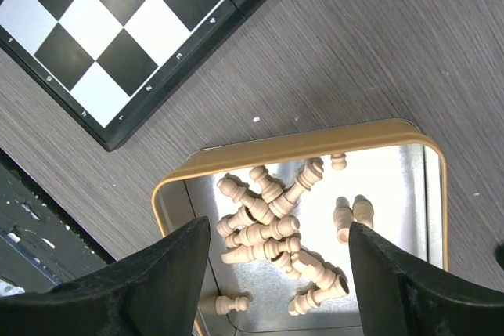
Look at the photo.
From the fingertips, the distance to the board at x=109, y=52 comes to 6.8 inches.
